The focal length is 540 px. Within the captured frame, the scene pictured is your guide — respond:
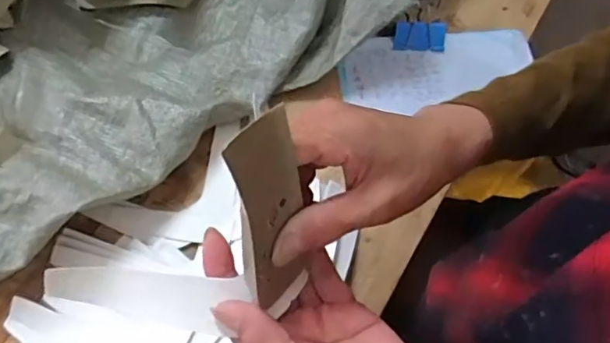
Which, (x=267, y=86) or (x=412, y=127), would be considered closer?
(x=412, y=127)

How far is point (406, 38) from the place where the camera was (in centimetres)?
53.2

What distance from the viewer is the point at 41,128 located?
450 millimetres

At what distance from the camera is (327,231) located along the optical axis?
0.890 ft

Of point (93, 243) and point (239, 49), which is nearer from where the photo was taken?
point (93, 243)

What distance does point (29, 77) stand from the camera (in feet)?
1.562

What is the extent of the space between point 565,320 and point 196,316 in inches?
6.99

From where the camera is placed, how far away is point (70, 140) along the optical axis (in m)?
0.438

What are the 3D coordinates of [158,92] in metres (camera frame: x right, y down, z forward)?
(-0.129, -0.070, 0.474)

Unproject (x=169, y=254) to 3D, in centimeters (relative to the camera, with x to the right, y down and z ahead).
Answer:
(-10.9, 6.7, 43.5)

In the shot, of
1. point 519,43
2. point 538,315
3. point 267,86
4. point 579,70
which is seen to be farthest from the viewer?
point 519,43

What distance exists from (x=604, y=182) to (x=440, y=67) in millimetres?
273

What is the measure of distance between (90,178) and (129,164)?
0.101 feet

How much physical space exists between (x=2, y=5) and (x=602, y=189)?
0.495 m

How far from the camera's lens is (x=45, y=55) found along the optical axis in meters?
0.489

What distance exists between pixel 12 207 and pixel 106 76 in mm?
141

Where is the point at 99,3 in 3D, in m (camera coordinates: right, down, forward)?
(-0.201, -0.165, 0.525)

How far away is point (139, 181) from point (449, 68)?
31.4 centimetres

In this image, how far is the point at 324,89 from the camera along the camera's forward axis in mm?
516

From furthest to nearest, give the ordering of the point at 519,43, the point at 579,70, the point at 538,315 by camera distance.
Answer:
the point at 519,43
the point at 579,70
the point at 538,315

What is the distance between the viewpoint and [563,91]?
341mm

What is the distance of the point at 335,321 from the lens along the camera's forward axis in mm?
299

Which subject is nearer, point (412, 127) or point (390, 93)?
point (412, 127)
